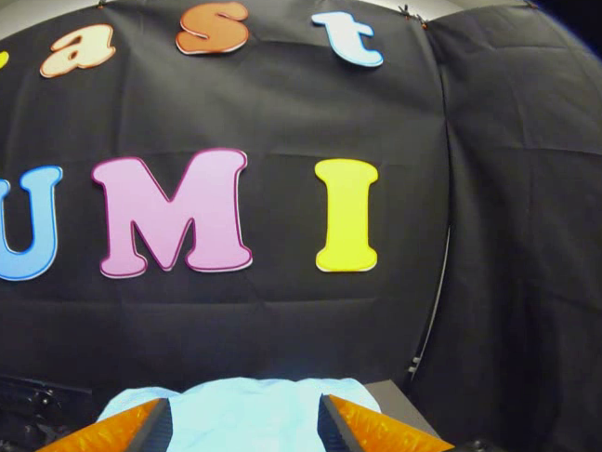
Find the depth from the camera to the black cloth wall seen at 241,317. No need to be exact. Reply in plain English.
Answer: 0.66 metres.
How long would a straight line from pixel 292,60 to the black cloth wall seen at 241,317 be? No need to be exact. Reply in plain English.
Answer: Approximately 0.76 metres.
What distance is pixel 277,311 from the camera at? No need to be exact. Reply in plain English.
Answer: Depth: 0.68 metres.
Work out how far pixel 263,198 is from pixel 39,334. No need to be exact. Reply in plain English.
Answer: Looks like 0.70 metres.
